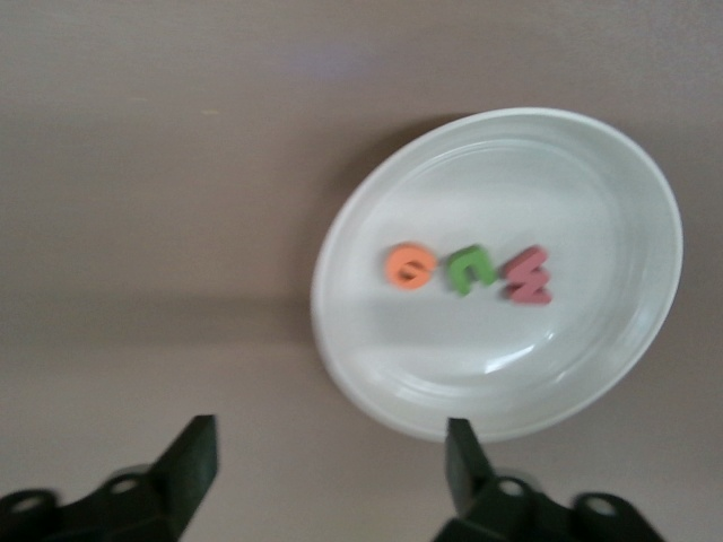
Prompt: Set the gripper width for the beige plate: how wide is it? Tell me briefly.
Response: The real width of the beige plate is roughly 0.20m.

